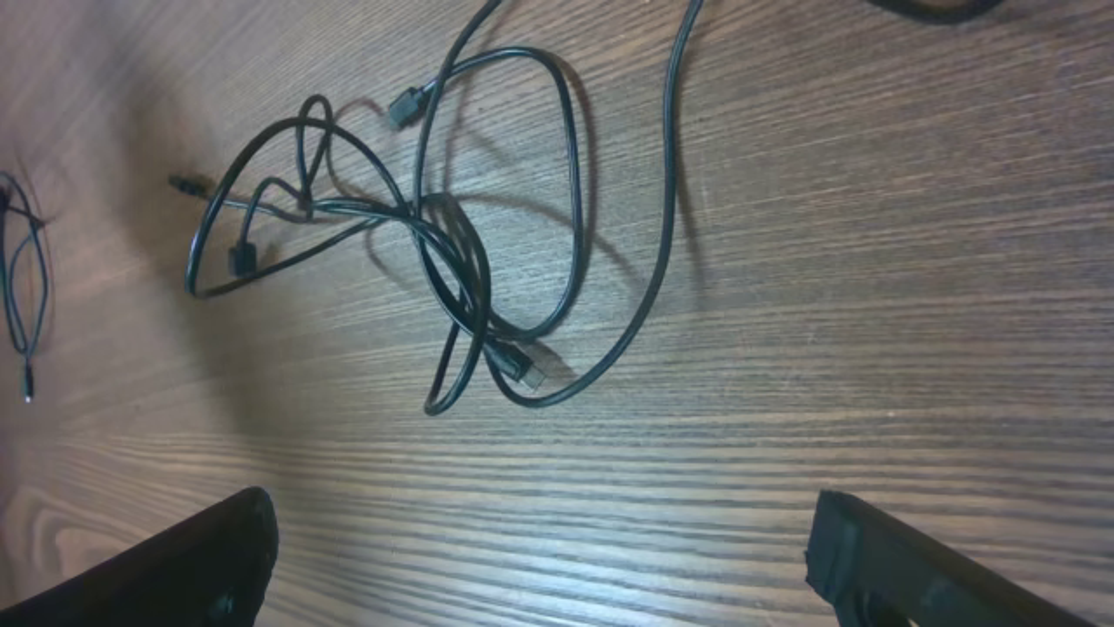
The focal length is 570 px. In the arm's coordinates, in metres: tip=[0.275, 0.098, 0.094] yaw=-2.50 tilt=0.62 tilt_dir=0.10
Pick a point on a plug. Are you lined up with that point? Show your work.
Plug: at (408, 107)
Where the gripper would land if lowered vertically: (722, 385)
Offset right in the picture ≈ -0.133 m
Offset up in the picture ≈ 0.102 m
Picture right, in the arm's axes = (cos(yaw), sin(yaw)) = (cos(-2.50), sin(-2.50)) = (-0.801, -0.598)
Picture up, in the arm's axes = (-sin(yaw), cos(yaw)) = (0.598, -0.801)
Move = offset right · picture right + offset up · picture up = -0.133 · (-0.801, -0.598) + 0.102 · (0.598, -0.801) = (0.168, -0.002) m
Goal = tip + move = (0.275, 0.098) + (0.168, -0.002) = (0.443, 0.096) m
Distance to move = √(0.168² + (-0.002)²) = 0.168 m
Lined up (within 0.02 m)? 0.168 ≥ 0.02, so no
